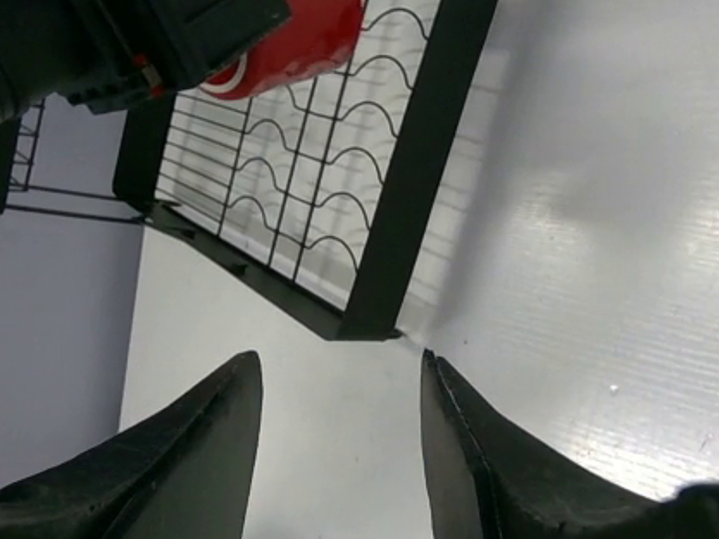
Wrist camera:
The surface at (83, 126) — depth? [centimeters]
Close to 79.2 cm.
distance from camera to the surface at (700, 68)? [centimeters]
It's 36.2 cm away.
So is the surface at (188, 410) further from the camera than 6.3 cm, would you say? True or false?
True
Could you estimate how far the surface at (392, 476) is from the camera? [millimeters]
Estimated at 504 mm.
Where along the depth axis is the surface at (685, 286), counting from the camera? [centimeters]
35.9 cm.
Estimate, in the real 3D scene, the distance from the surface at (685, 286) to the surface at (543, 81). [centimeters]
15.8 cm
